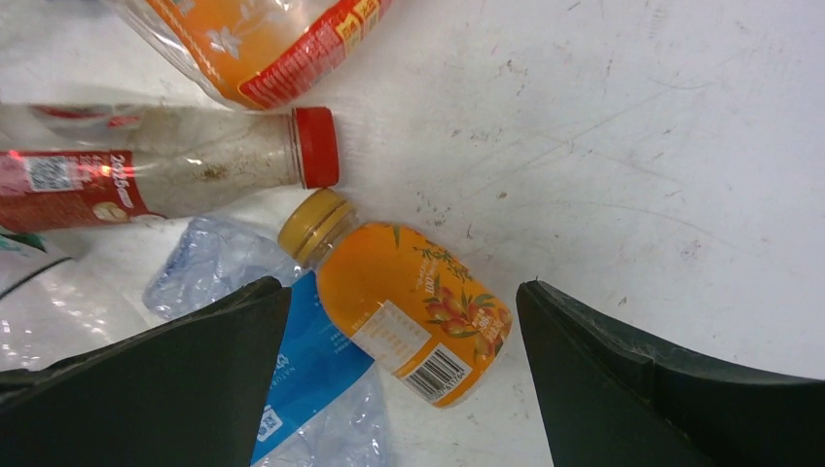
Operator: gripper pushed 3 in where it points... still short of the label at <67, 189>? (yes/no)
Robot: No.
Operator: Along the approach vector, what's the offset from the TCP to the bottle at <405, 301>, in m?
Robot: About 0.015 m along the axis.
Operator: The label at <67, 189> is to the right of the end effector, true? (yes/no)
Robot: No.
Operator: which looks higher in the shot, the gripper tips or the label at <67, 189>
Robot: The label at <67, 189> is higher in the shot.
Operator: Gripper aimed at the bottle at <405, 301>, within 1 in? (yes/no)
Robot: No.
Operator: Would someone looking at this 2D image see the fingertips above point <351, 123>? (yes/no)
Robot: No.
